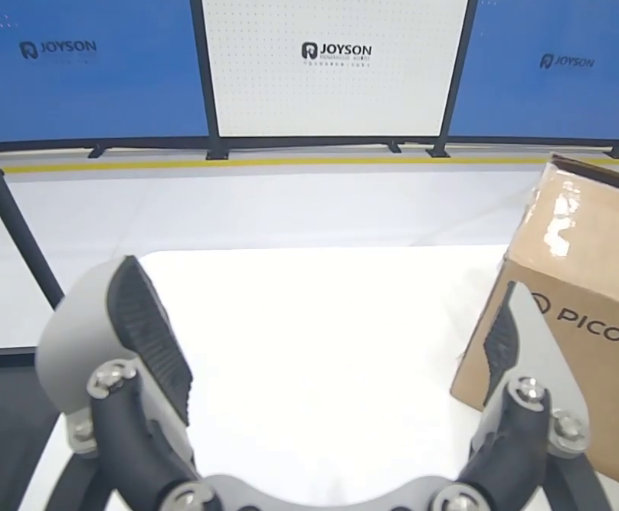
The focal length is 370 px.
- Which one's nearer, point (248, 477) or point (186, 238)?
- point (248, 477)
- Need the closer of point (245, 121) and point (276, 232) to the camera.
- point (276, 232)
- How far away from the viewer does point (129, 205) sit?
- 6.2 ft
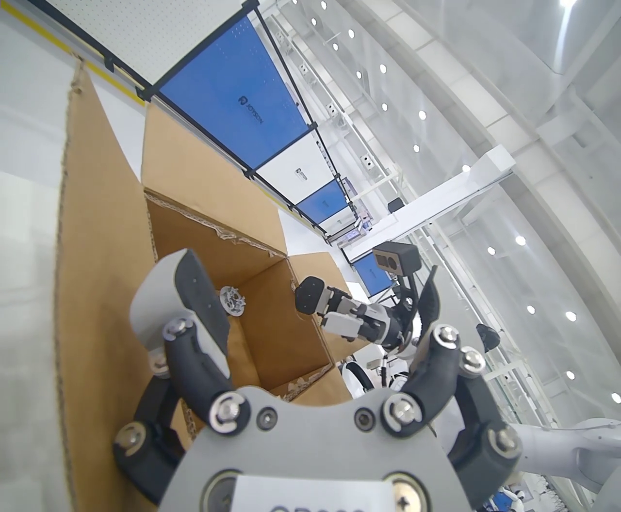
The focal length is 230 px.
- Which one's nearer, point (255, 44) or point (564, 183)?
- point (255, 44)
- Need the closer of point (332, 122) and point (515, 161) to the camera.
- point (515, 161)
- How far away from the viewer does point (328, 318) sit?
- 0.9 ft
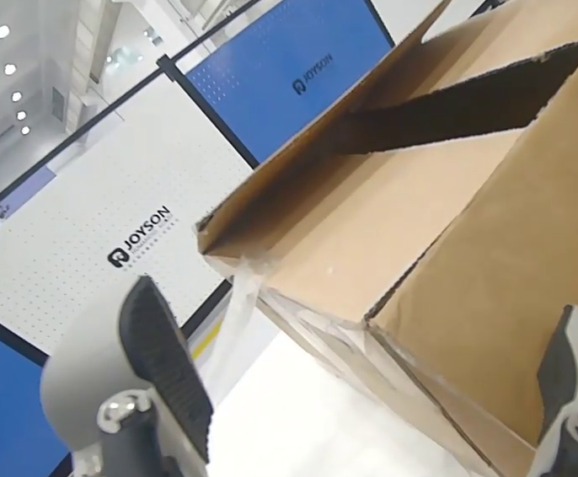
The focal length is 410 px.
- Which one's nearer, point (209, 120) or point (25, 358)?
- point (25, 358)
- Need the closer of point (531, 334) and point (76, 142) to the camera.
- point (531, 334)
- How far away from the viewer does point (274, 31) sit?
- 8.9 ft
